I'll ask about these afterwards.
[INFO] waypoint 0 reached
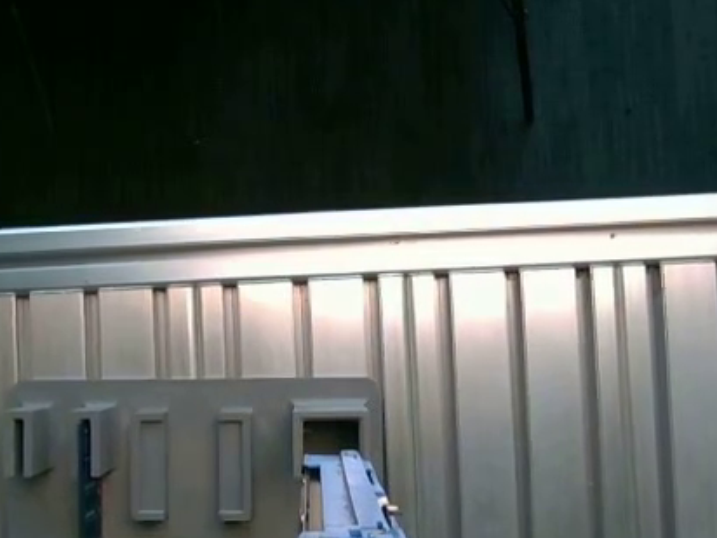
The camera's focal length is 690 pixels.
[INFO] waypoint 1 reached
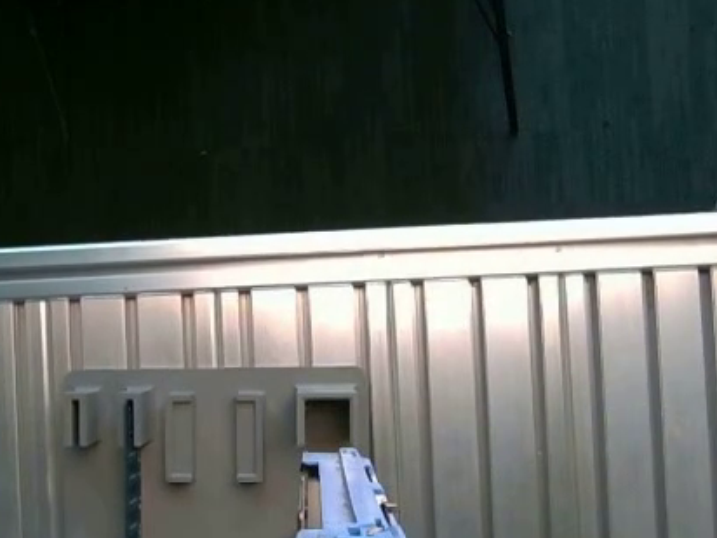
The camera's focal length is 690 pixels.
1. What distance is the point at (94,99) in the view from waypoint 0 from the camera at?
approximately 119.8 cm
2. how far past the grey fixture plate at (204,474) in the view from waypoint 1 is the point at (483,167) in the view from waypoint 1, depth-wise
approximately 85.4 cm
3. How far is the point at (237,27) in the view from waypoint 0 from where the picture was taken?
approximately 122.0 cm
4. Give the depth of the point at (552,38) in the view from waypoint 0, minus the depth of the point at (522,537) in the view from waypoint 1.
77.3 cm
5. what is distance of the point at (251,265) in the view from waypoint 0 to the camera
approximately 38.4 cm
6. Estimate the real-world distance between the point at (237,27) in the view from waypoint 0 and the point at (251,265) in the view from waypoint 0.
approximately 94.7 cm
